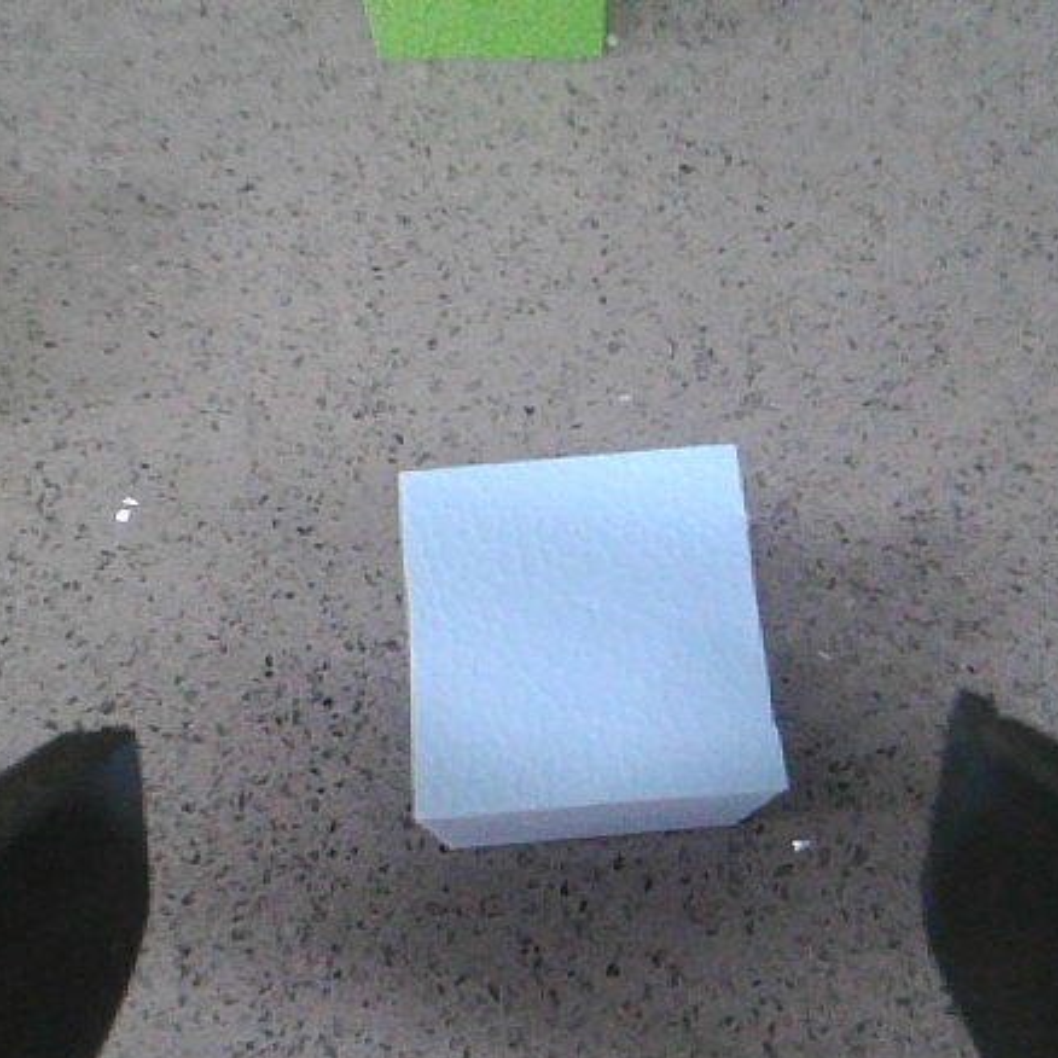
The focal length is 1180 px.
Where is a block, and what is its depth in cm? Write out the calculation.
Position in the image: (590, 687)
Edges: (411, 661), (760, 632)
Size in the image = √((760 - 411)² + (661 - 632)²) = 350 px
Real size ≈ 5.8 cm
Depth = focal length × real size / size in the image = 1180 × 5.8 / 350 = 19.6 cm
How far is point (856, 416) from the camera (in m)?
0.276
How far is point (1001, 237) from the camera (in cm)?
29.2
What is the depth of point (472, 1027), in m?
0.233
